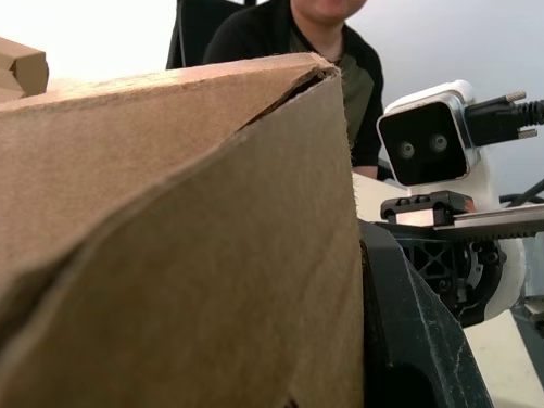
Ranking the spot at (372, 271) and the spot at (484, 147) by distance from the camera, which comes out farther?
The spot at (484, 147)

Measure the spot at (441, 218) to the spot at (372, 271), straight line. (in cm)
~12.4cm

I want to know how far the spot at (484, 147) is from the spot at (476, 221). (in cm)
~5.0cm

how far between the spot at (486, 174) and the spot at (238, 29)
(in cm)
~81.9cm

